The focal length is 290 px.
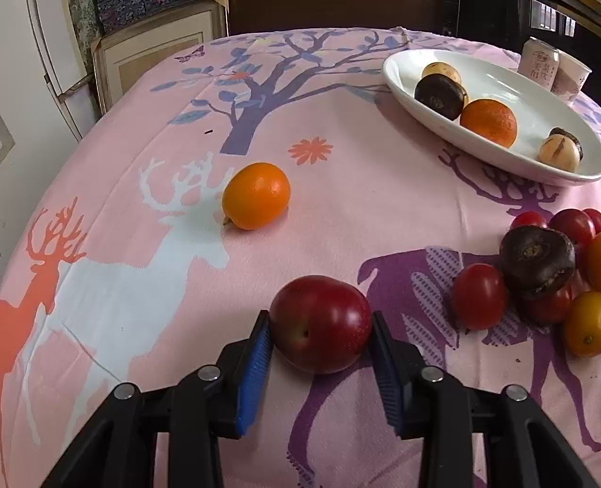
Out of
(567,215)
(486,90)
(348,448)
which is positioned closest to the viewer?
(348,448)

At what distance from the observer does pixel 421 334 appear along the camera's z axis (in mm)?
126

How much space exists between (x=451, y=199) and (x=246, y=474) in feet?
0.64

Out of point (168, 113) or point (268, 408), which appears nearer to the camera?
point (268, 408)

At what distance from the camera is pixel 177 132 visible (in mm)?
243

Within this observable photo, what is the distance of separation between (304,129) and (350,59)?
208 mm

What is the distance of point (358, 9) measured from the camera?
2.602ft

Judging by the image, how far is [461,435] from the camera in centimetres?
4.9

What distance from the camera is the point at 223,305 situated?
142 millimetres

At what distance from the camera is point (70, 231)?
177 millimetres

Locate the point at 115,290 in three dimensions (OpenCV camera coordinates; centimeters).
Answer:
(-11.2, 2.7, 14.7)

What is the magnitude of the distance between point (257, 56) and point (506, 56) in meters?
0.51

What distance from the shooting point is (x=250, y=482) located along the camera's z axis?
91 millimetres

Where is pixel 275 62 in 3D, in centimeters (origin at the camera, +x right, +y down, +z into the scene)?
(-3.7, -24.5, 33.6)

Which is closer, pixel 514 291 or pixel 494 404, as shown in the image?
pixel 494 404

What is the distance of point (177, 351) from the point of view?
12.7 cm

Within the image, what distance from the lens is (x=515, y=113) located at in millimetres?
241

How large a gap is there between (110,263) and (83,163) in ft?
0.54

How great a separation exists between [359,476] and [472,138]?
20.5 cm

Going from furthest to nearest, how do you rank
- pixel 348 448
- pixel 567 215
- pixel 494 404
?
pixel 567 215 > pixel 348 448 > pixel 494 404

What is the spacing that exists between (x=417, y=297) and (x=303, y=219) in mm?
80

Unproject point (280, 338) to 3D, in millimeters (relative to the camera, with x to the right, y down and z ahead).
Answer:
(-8, 35, 105)

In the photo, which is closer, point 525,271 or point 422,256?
point 525,271
